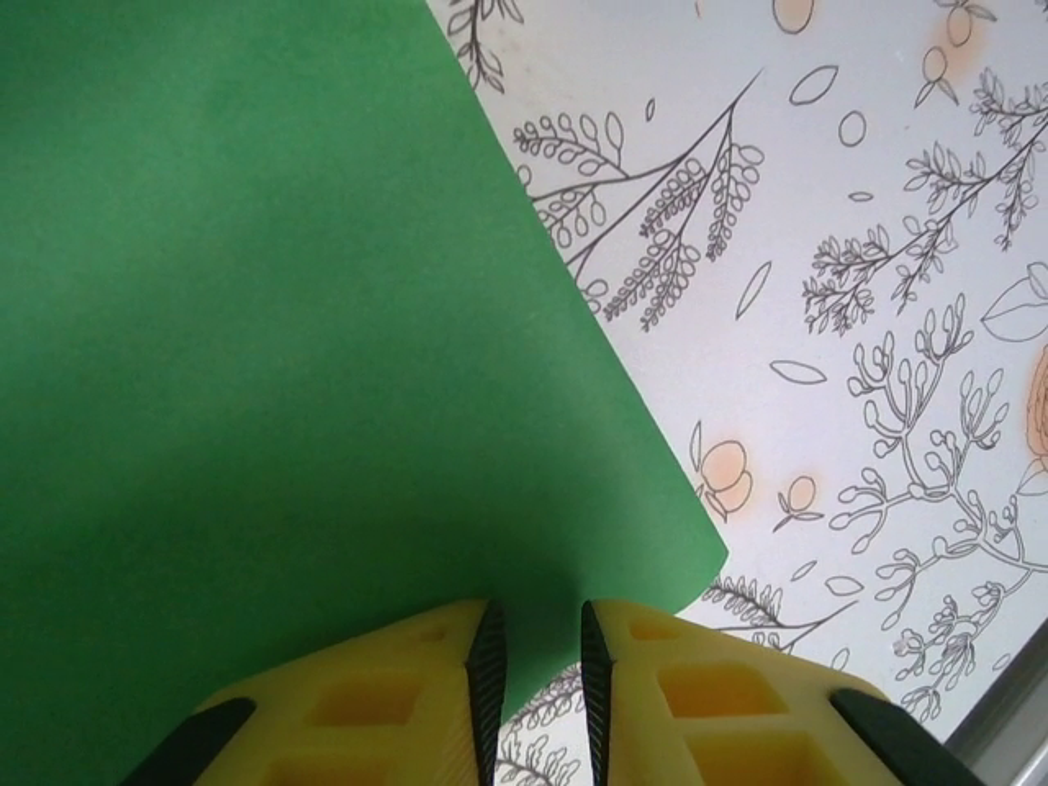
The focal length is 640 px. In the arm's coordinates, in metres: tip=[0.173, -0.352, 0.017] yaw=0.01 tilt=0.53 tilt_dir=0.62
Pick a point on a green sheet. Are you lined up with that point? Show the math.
Green sheet: pixel (318, 402)
Spot straight below the gripper: (538, 624)
Offset right in the image: about -0.029 m
Offset up in the image: about 0.036 m
Image right, in the arm's axes = (cos(yaw), sin(yaw)) = (cos(0.01), sin(0.01)) = (1.000, 0.010)
Image up, in the arm's axes = (-sin(yaw), cos(yaw)) = (-0.010, 1.000)
Move = offset right * image right + offset up * image up = -0.029 * (1.000, 0.010) + 0.036 * (-0.010, 1.000) = (-0.029, 0.036) m
Goal = tip + move = (0.173, -0.352) + (-0.029, 0.036) = (0.144, -0.316) m
Length of the move = sqrt((-0.029)^2 + 0.036^2) = 0.046 m
Lined up (within 0.02 m)? 0.046 >= 0.02, so no
